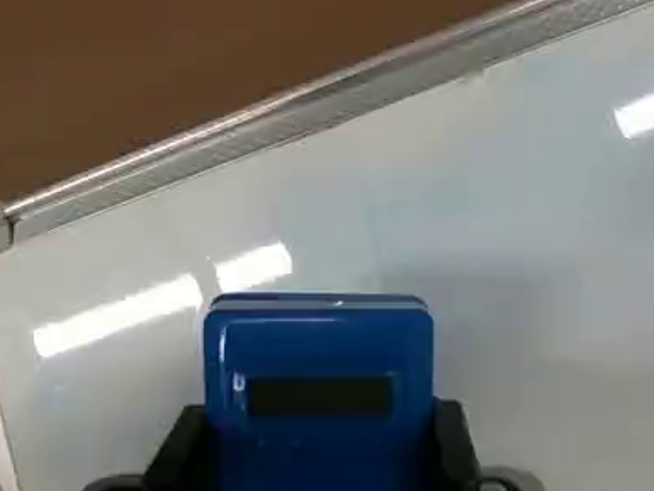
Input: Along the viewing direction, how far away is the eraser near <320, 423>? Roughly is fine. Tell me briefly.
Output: Somewhere near 14cm.
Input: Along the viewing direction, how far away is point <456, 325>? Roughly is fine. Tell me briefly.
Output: Somewhere near 21cm.
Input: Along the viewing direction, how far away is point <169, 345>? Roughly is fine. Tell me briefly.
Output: Somewhere near 23cm.
